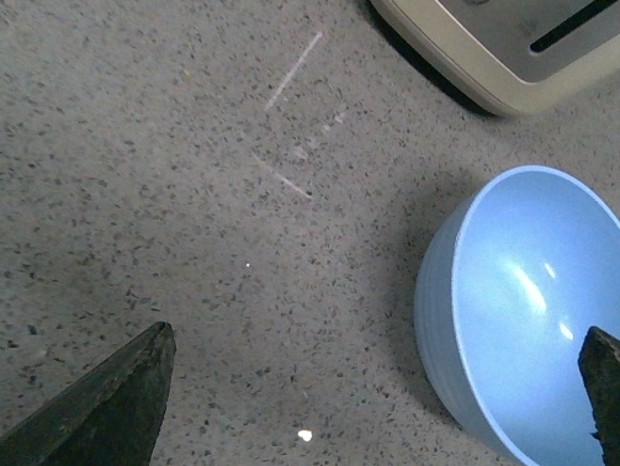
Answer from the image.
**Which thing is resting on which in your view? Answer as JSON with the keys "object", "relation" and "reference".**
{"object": "pale blue bowl", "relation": "on", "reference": "speckled grey surface"}

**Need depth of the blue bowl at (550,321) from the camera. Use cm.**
Approx. 26.5 cm.

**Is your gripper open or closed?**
My gripper is open.

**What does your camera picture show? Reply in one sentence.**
The picture shows a pale blue bowl on a speckled grey surface, with part of a beige-rimmed grey object at the top right and dark gripper fingers at the lower edges.

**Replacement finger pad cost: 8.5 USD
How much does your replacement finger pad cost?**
It costs 8.5 USD.

